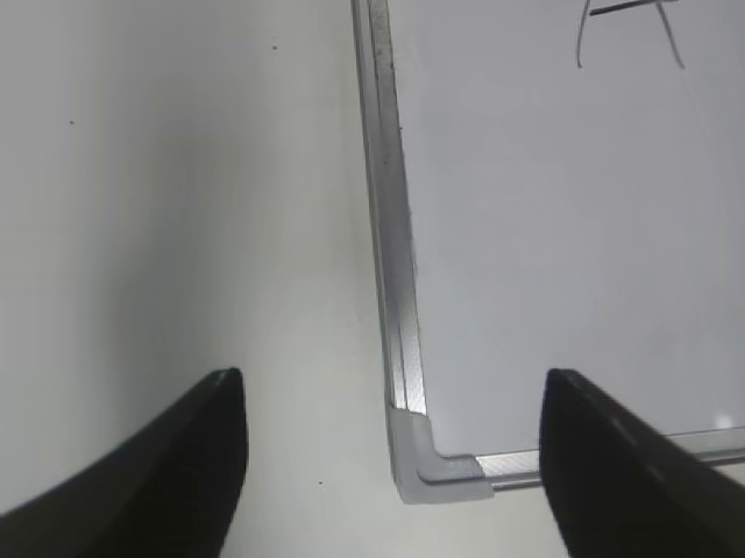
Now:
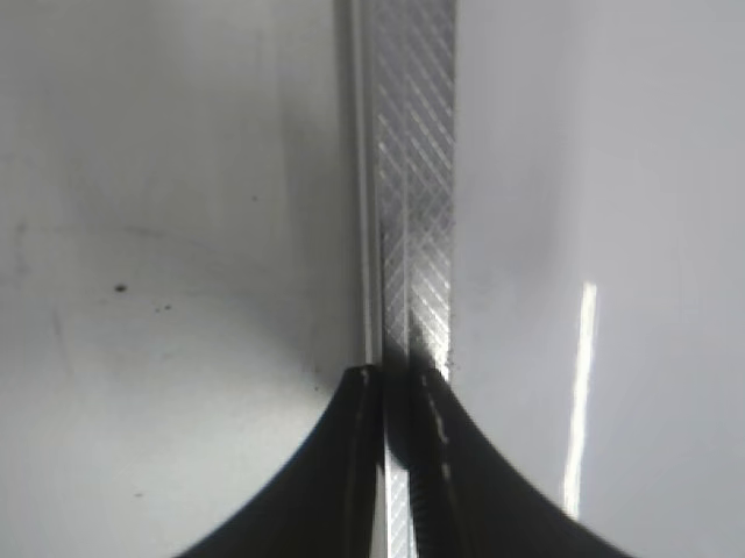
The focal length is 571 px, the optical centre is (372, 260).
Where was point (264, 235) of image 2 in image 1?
[317, 43]
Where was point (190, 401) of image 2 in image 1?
[285, 117]
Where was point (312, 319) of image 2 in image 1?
[338, 82]
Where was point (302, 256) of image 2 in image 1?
[333, 53]
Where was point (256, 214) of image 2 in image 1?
[314, 34]
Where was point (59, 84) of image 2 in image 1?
out of view
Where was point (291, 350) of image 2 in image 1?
[329, 96]
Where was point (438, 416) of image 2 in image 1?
on the gripper
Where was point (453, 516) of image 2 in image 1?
on the gripper
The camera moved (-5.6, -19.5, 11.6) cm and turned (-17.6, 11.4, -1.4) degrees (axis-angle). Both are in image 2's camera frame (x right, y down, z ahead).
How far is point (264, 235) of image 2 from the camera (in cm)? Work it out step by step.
Match in image 1: (317, 43)
Lens distortion: small
Corrected for the turn = (317, 43) rotated by (17.6, -11.4, 1.4) degrees = (183, -213)
Shift in y = -213 - 235 = -448 px
Pixels from centre = -213 - 260 = -473 px
Depth = (focal length × move down - pixels from centre × move ahead) / shift = (571 × (-19.5) - (-473) × 11.6) / (-448) = (-11134.5 - (-5486.8)) / (-448) = -5647.7 / (-448) = 12.6 cm
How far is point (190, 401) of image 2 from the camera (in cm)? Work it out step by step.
Match in image 1: (285, 117)
Lens distortion: small
Corrected for the turn = (285, 117) rotated by (17.6, -11.4, 1.4) degrees = (147, -112)
Shift in y = -112 - 401 = -513 px
Pixels from centre = -112 - 260 = -372 px
Depth = (focal length × move down - pixels from centre × move ahead) / shift = (571 × (-19.5) - (-372) × 11.6) / (-513) = (-11134.5 - (-4315.2)) / (-513) = -6819.3 / (-513) = 13.3 cm
